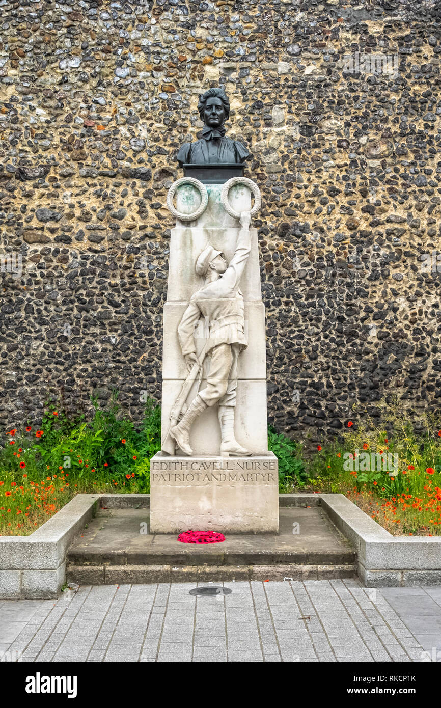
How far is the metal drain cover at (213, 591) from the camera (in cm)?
513.3
